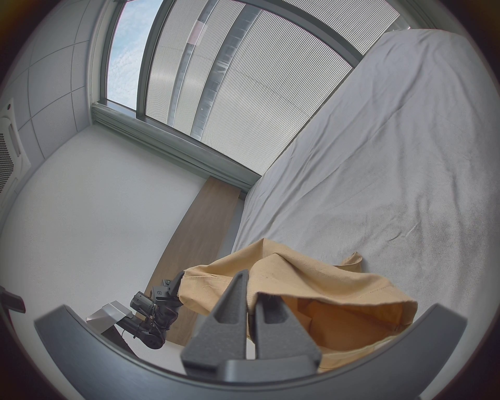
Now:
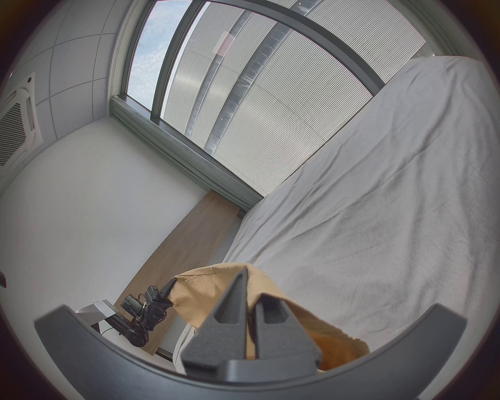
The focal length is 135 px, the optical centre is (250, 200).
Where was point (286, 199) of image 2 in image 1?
[286, 169]
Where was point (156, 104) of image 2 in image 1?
[140, 102]
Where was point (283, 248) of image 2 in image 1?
[295, 207]
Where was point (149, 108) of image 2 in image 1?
[133, 108]
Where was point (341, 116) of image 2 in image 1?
[326, 89]
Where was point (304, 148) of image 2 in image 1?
[294, 123]
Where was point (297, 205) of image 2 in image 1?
[299, 171]
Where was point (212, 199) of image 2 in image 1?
[212, 185]
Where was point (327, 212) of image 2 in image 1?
[329, 169]
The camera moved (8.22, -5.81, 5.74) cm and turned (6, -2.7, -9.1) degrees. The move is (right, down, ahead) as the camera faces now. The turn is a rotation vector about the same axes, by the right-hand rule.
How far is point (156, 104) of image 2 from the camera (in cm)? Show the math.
In image 1: (140, 102)
Lens distortion: too large to triangulate
Depth ≈ 114.5 cm
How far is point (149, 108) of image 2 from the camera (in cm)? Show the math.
In image 1: (133, 108)
Lens distortion: too large to triangulate
Depth ≈ 126.9 cm
